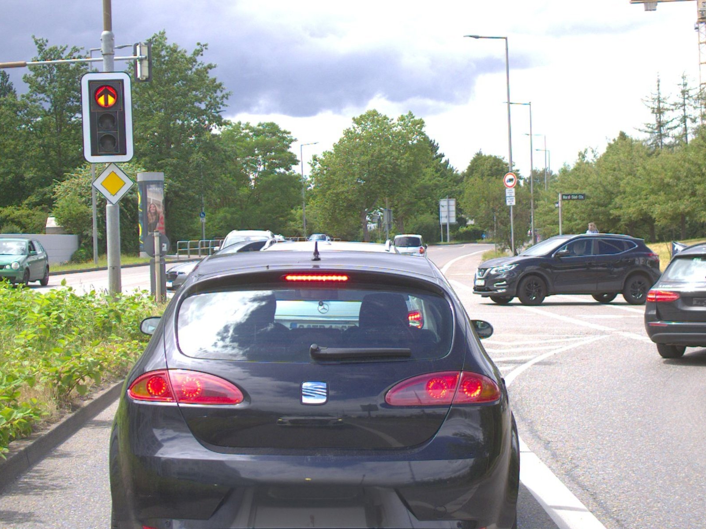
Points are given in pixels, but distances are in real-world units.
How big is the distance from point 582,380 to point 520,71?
2055 inches

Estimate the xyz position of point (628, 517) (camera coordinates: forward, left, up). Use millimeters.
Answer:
(8453, -1533, -1399)

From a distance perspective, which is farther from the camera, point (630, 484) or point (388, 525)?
point (630, 484)

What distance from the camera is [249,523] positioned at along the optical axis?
5.66 m

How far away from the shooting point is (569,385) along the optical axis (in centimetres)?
1590

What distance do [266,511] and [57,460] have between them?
4506mm

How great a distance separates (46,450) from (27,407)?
903 mm

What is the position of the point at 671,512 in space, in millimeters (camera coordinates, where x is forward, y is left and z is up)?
(8612, -1806, -1399)

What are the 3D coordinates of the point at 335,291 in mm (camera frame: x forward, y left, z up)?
(6265, 72, -112)

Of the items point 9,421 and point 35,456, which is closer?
point 9,421

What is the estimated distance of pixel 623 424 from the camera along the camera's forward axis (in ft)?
41.5

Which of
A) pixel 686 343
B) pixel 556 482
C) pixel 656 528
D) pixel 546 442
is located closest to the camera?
pixel 656 528

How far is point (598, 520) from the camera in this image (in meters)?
8.27

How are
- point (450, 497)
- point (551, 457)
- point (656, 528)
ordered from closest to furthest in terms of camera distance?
point (450, 497) < point (656, 528) < point (551, 457)

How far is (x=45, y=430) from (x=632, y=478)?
4075 millimetres

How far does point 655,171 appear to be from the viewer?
78.7 metres

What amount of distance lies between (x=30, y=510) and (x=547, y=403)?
673 cm

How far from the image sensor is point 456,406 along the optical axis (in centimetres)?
623

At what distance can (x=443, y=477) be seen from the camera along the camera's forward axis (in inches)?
232

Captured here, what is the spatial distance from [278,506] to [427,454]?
24.3 inches

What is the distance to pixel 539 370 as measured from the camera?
57.9 ft

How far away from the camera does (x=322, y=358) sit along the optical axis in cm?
652

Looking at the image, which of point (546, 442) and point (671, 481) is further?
point (546, 442)
